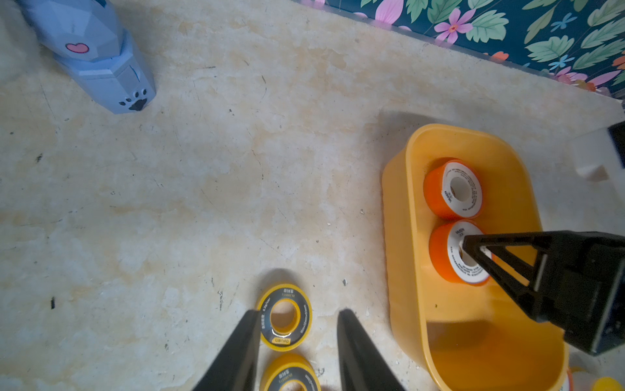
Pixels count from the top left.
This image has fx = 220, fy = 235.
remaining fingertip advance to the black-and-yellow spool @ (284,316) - 8.3 cm
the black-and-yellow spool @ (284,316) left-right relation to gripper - left
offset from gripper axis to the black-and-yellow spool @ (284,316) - left: 1.9 cm, down: 11.3 cm
